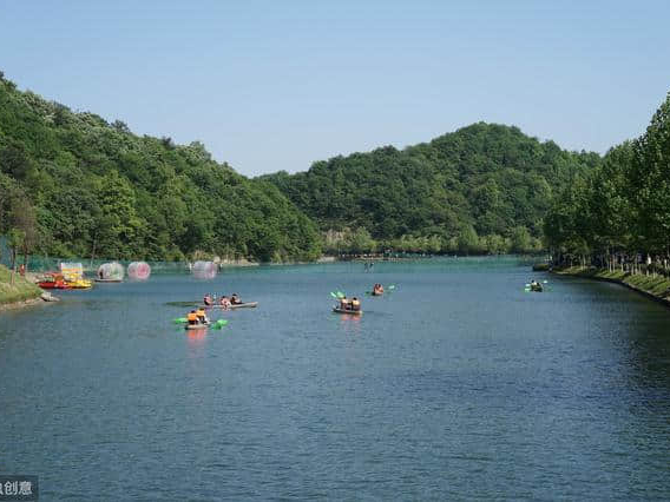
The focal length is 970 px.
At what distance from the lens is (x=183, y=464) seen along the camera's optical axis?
33.9 meters

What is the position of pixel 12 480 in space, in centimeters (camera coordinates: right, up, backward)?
(-1049, -746, -3162)

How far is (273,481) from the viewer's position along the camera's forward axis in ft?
104

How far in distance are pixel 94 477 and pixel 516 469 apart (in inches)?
558

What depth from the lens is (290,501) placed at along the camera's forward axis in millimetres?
29720

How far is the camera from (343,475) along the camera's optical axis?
32.4 m

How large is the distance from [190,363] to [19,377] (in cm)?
1061

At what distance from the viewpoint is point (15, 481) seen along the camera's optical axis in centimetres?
3135

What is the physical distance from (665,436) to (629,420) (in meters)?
3.16

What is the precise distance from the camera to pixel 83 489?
3100 centimetres

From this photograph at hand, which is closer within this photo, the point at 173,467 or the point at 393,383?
the point at 173,467

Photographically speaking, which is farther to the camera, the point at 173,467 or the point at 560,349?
the point at 560,349

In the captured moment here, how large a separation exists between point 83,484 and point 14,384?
2048 centimetres

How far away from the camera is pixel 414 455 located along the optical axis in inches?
1379

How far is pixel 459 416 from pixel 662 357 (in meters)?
23.1

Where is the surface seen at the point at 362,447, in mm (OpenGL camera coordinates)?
(1037, -7341, -36209)

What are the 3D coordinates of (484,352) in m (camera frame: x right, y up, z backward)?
(9.78, -6.69, -63.43)

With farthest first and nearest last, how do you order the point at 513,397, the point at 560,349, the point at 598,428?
the point at 560,349
the point at 513,397
the point at 598,428

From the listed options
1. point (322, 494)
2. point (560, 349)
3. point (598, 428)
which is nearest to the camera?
point (322, 494)

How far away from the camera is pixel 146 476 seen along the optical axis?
32.4m

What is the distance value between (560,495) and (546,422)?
10161 mm

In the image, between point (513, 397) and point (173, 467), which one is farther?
point (513, 397)

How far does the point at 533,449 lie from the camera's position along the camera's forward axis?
3558 centimetres
